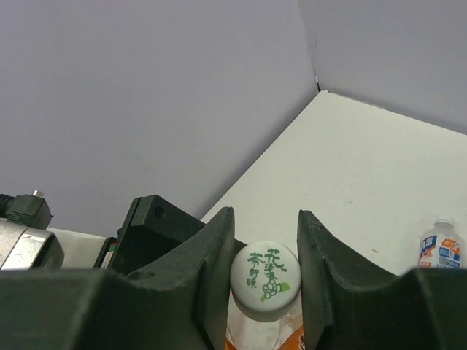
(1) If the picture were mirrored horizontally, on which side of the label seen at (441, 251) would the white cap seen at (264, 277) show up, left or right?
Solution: Right
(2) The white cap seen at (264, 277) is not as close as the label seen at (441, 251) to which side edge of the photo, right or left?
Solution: Right
